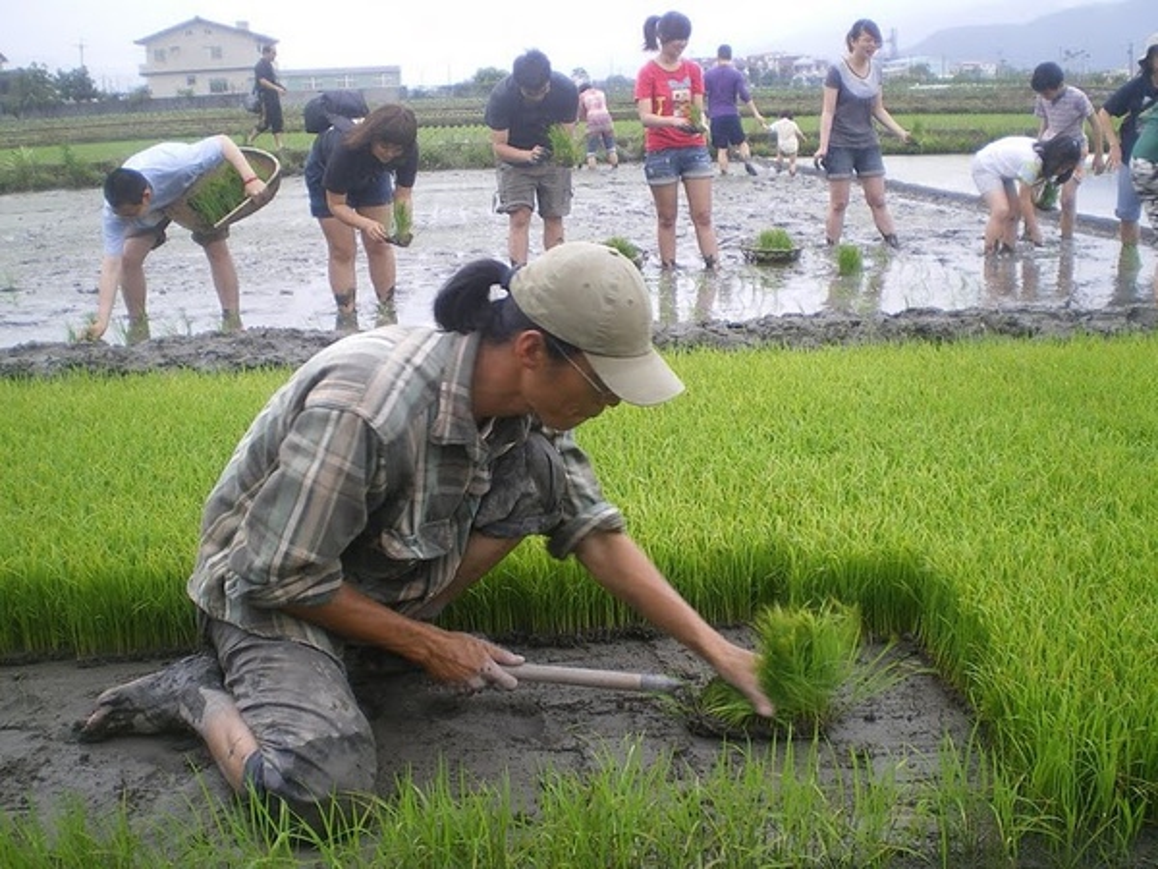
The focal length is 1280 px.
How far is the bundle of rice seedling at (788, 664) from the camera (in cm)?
266.8
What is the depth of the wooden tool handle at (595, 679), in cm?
271.5
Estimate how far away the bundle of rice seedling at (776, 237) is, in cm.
933.6
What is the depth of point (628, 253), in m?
8.332
